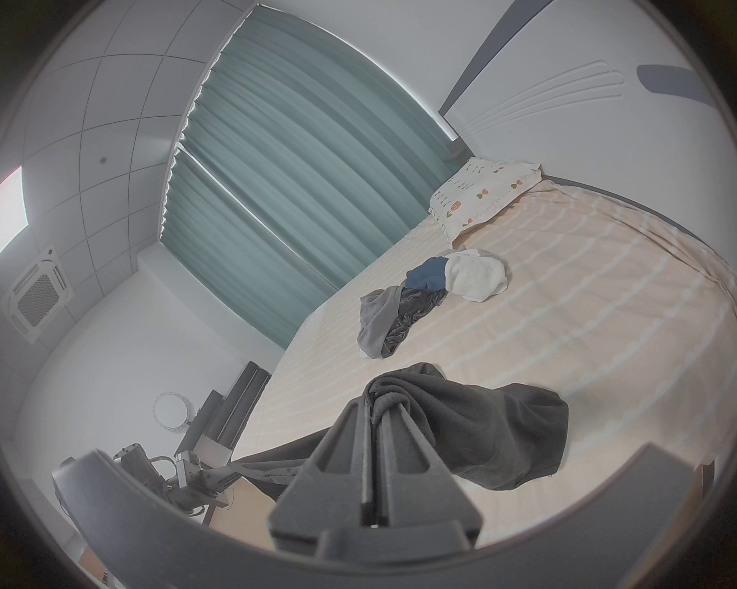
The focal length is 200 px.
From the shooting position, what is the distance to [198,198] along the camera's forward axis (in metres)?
1.712

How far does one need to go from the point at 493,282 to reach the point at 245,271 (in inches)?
100.94

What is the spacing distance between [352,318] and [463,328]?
0.652 metres

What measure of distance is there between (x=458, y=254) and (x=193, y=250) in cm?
316.5

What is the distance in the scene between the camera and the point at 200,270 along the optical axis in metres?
2.357

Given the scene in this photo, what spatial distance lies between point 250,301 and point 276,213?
1.405 meters

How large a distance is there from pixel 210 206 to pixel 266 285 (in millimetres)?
1148

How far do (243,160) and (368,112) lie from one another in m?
1.205

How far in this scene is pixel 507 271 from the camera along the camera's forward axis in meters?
0.425

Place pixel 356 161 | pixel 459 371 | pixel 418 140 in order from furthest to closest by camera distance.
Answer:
pixel 356 161 > pixel 418 140 > pixel 459 371

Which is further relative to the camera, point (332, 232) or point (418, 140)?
point (332, 232)

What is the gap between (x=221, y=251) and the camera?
209.8 cm

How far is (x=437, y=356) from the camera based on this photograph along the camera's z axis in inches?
17.14

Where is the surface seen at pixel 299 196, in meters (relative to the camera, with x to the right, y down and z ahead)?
(-0.602, -0.872, 1.609)

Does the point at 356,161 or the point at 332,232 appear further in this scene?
the point at 332,232

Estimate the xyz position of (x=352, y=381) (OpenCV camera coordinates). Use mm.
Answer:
(-48, 283, 620)

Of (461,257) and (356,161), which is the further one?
(356,161)

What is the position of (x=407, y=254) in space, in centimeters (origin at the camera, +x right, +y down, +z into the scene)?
(21.9, -22.2, 105.8)

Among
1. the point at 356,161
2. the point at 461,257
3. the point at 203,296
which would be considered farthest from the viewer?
the point at 203,296

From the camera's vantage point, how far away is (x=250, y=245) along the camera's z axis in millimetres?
1986

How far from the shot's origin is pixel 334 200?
1596mm

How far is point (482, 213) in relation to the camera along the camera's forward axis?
1.989 ft

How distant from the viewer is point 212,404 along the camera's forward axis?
186.2cm
